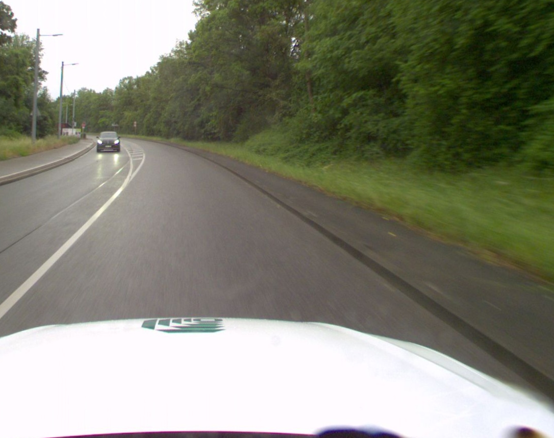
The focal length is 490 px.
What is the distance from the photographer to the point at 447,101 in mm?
13022

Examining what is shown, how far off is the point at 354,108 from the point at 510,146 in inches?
341

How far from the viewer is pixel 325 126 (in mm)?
23177

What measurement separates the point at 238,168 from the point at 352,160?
14.5 feet

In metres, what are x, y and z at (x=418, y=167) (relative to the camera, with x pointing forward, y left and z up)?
(15.40, -3.92, 1.55)

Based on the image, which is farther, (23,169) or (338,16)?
(338,16)

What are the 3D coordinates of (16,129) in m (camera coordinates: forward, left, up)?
(42.19, 24.41, 7.96)

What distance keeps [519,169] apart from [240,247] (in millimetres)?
7098

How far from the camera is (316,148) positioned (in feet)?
74.3

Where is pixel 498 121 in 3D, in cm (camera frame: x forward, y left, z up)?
(1333, -529, 247)

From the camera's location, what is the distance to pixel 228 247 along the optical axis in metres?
6.71

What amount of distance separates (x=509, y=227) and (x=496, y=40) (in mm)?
7514

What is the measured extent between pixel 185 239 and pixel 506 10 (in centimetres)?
906

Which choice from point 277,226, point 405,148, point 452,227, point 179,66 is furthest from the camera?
point 179,66

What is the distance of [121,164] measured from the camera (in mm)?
23673

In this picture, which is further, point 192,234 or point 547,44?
point 547,44

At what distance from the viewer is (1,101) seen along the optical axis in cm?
3901

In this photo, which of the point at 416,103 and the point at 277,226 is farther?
the point at 416,103

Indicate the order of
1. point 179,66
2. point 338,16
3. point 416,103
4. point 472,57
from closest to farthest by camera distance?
1. point 472,57
2. point 416,103
3. point 338,16
4. point 179,66

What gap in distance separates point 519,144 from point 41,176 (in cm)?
1447

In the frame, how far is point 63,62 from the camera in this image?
49.0 m

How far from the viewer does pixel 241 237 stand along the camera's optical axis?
293 inches

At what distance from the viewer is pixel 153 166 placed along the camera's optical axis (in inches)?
870
